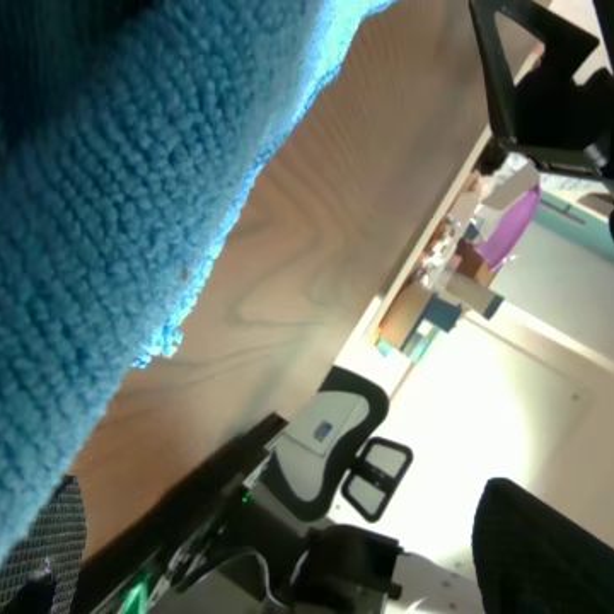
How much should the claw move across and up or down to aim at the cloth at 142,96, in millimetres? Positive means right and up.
(-13, 66)
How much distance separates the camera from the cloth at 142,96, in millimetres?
60
